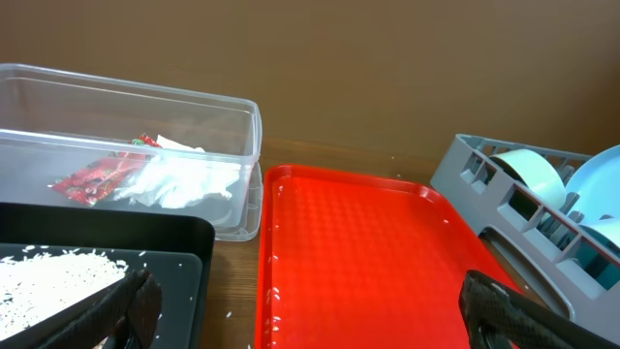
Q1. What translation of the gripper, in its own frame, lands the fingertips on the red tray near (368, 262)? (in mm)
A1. Measured from the fingertips in the end effector's frame, the red tray near (368, 262) lies 67 millimeters right, 179 millimeters down and 213 millimeters forward.

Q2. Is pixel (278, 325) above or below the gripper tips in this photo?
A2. Pixel (278, 325) appears below the gripper tips in the photo.

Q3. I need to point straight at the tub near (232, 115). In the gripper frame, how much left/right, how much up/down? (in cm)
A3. The alignment correction needed for the tub near (232, 115) in the gripper's own frame is 11.1 centimeters left and 4.9 centimeters down.

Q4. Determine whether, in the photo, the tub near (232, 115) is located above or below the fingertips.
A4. In the photo, the tub near (232, 115) is above the fingertips.

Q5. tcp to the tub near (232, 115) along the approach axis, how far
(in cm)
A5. For the fingertips to be even with the tub near (232, 115), the arm must advance 37.0 centimeters.

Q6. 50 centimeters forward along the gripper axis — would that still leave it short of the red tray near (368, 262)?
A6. nope

